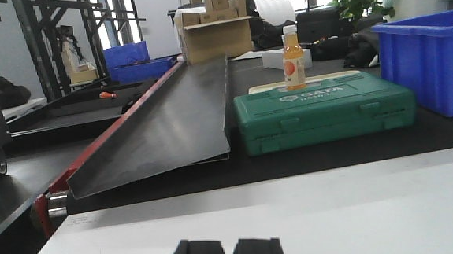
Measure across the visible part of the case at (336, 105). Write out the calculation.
Actual span ≈ 33.8 cm
Edge pixels: (238, 124), (411, 92)
Span in pixels = √((411 - 238)² + (124 - 92)²) = 176 px
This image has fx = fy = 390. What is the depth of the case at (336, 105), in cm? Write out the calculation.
Depth = focal length · actual span / span in pixels = 390 · 33.8 / 176 = 74.9 cm
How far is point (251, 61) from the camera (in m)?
2.289
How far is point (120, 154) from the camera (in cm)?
92.0
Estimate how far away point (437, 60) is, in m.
0.755
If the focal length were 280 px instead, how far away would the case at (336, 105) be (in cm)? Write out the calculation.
Depth = focal length · actual span / span in pixels = 280 · 33.8 / 176 = 53.8 cm
